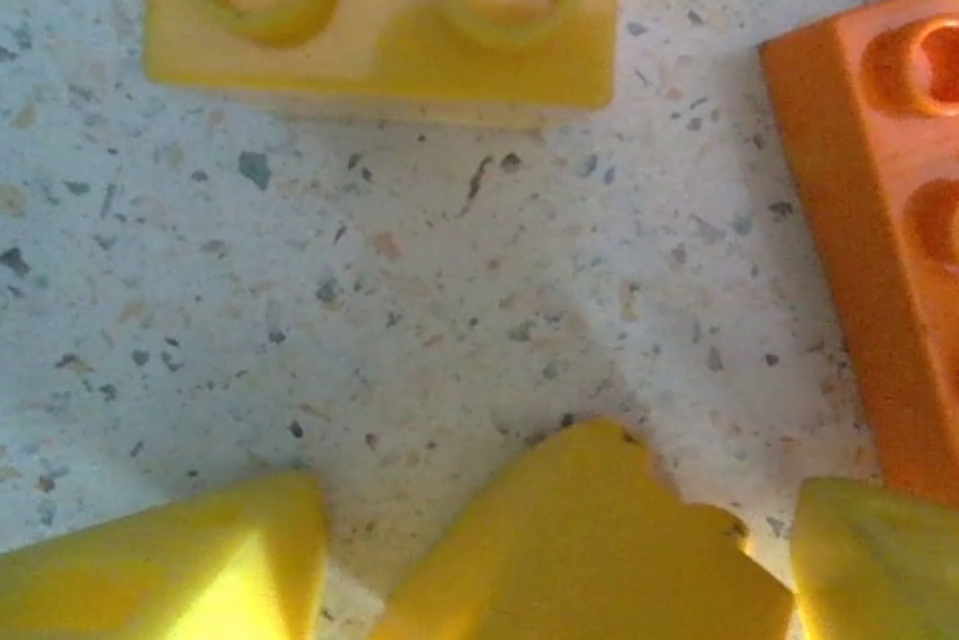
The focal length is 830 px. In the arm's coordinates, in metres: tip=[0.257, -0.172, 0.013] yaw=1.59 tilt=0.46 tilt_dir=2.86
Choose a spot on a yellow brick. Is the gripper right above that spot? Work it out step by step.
Yellow brick: pixel (581, 607)
Spot straight below the gripper: (558, 518)
Offset right in the image ≈ 0.000 m
Offset up in the image ≈ 0.000 m
Image right, in the arm's axes = (cos(yaw), sin(yaw)) = (cos(1.59), sin(1.59)) = (-0.019, 1.000)
Image up, in the arm's axes = (-sin(yaw), cos(yaw)) = (-1.000, -0.019)
Move = offset right × image right + offset up × image up = 0.000 × (-0.019, 1.000) + 0.000 × (-1.000, -0.019) = (0.000, 0.000) m
Target = tip + move = (0.257, -0.172) + (0.000, 0.000) = (0.257, -0.172) m
Distance to move = √(0.000² + 0.000²) = 0.000 m
Lined up (within 0.02 m)? 0.000 < 0.02, so yes
